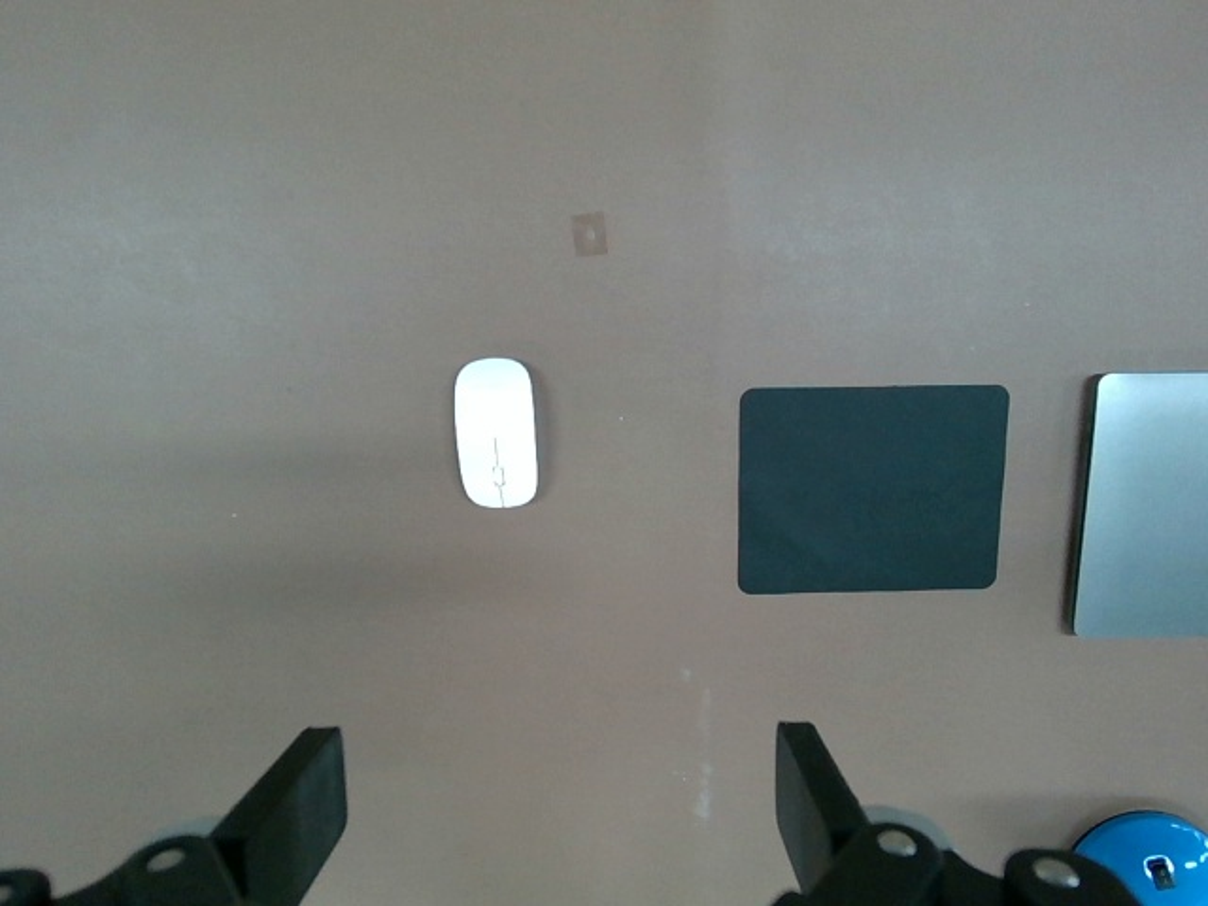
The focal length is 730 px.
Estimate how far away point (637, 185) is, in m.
0.528
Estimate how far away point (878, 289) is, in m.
0.542
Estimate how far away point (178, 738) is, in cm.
59.6
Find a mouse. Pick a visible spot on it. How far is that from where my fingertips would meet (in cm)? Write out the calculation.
Where the fingertips would meet: pixel (564, 737), depth ~ 16.4 cm
Mouse: pixel (493, 391), depth ~ 53.8 cm
Ahead = object depth - fingertip depth = 53.8 - 16.4 = 37.4 cm
Right of the fingertips ~ -7.5 cm
Down from the fingertips ~ -11.3 cm
Total distance = sqrt(ahead**2 + right**2 + down**2) = sqrt(37.4**2 + (-7.5)**2 + (-11.3)**2) = 39.8 cm
